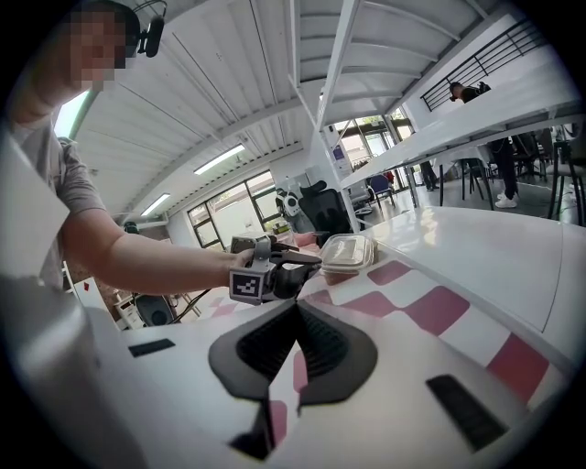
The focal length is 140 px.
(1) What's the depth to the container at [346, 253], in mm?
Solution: The container at [346, 253] sits about 332 mm away.
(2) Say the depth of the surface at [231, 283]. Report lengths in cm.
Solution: Estimated at 19.7 cm.
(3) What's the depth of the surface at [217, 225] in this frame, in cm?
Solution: I'd estimate 415.8 cm.
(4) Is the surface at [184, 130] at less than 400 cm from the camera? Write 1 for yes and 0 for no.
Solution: 1
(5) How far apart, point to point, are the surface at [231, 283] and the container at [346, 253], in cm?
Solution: Somewhere around 26.6 cm.
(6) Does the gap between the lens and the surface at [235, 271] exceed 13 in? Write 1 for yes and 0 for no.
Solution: 0
